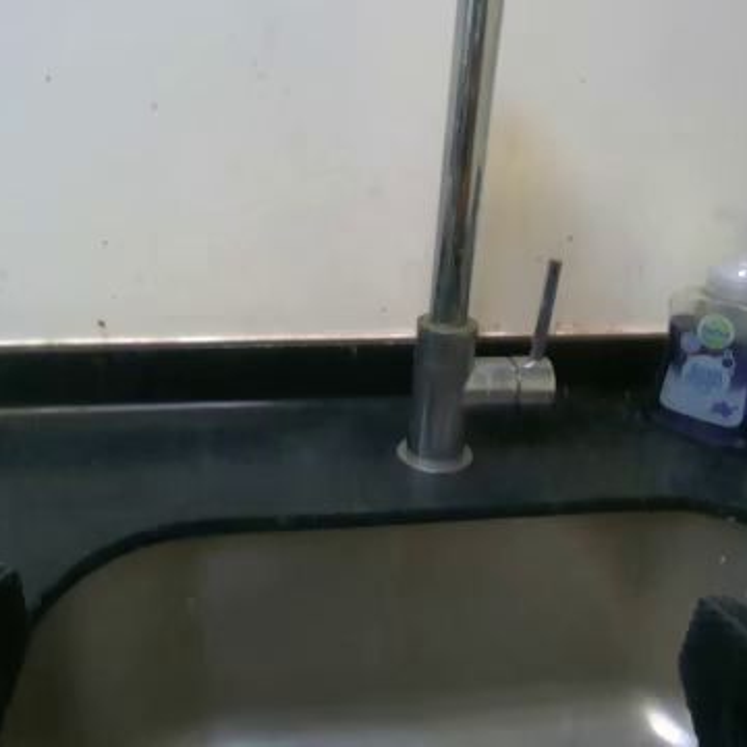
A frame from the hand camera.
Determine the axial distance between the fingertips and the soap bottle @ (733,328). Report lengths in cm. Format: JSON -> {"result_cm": 34.8}
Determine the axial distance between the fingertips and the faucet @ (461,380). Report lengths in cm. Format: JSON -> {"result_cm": 28.9}
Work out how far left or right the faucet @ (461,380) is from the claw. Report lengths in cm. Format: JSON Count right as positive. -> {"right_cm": 5.9}
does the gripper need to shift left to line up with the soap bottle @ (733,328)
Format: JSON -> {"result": false}
